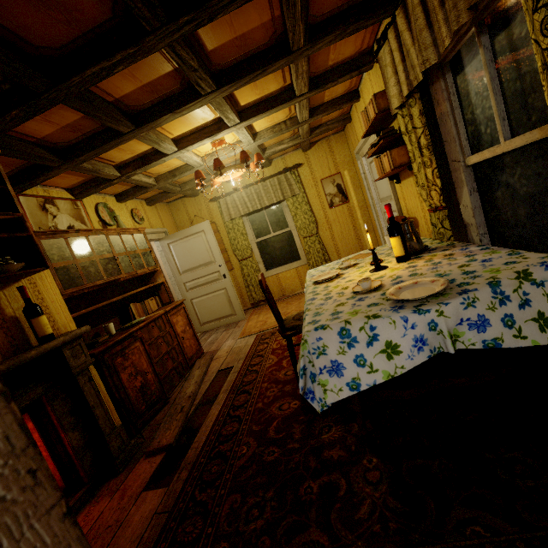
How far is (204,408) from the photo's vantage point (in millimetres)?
2861

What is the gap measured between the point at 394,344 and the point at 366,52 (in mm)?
3234

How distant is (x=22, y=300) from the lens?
2174 millimetres

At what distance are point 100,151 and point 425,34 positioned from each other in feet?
9.58

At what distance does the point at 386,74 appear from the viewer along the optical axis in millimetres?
2240

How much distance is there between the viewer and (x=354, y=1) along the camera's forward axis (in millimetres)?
2166

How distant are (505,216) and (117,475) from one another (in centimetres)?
355

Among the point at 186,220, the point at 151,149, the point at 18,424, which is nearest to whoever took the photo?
the point at 18,424

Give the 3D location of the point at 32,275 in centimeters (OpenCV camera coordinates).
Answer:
(-193, 1, 219)

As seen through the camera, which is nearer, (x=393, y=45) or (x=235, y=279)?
(x=393, y=45)

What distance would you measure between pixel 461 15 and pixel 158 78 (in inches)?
82.3

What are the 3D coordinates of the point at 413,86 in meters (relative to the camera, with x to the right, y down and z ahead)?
(0.99, -1.32, 1.93)

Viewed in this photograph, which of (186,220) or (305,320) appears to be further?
(186,220)

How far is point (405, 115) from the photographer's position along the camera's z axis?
2.32m

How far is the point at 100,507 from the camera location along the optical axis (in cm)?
198

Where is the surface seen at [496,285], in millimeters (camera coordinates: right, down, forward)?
(1003, 52, 1237)

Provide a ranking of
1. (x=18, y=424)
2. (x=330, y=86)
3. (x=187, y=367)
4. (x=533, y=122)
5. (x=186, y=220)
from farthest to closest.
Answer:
(x=186, y=220) > (x=187, y=367) > (x=330, y=86) > (x=533, y=122) > (x=18, y=424)

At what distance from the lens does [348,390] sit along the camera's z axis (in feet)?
4.40

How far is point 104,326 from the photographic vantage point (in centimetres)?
322

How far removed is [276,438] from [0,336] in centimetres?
212

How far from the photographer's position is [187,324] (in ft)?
14.1

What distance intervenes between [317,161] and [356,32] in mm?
3307
